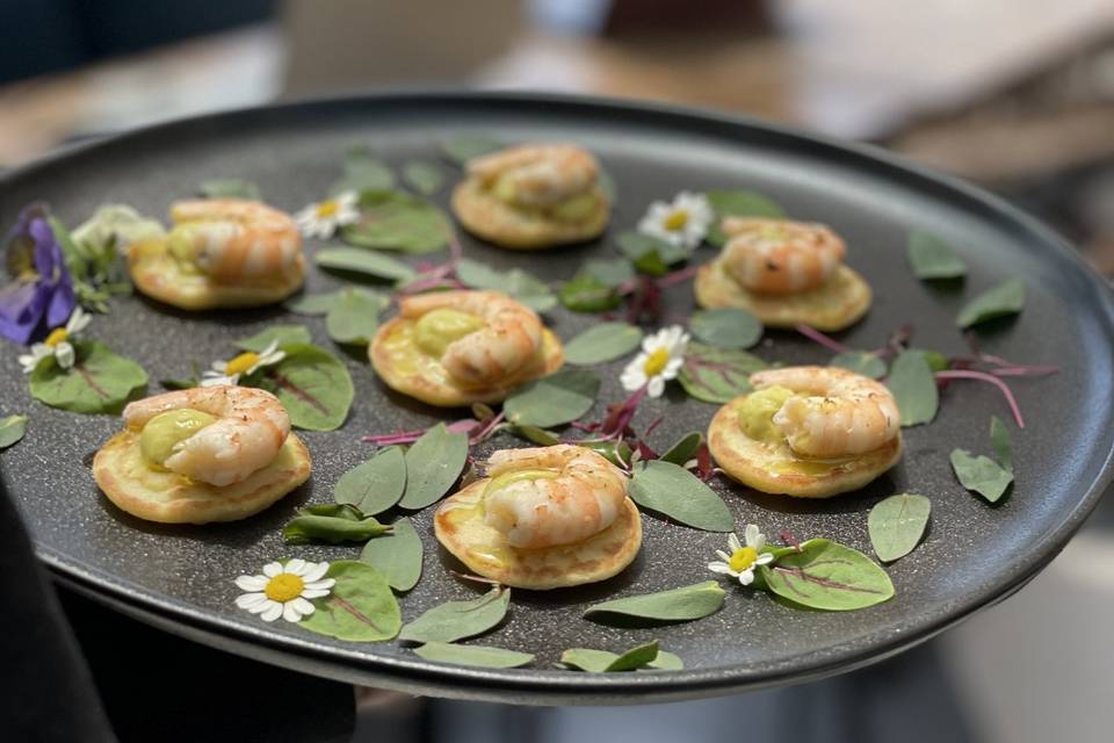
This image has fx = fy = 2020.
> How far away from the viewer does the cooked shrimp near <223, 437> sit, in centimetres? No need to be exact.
Approximately 49 cm
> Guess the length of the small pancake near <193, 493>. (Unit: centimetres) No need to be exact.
Approximately 5 cm
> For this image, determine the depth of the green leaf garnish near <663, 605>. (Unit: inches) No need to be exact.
Approximately 19 in
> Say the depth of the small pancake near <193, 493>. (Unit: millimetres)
Approximately 493 mm
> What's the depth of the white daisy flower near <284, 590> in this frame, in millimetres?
Approximately 469 mm
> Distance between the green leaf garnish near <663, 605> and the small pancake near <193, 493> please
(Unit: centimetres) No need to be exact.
Approximately 12 cm
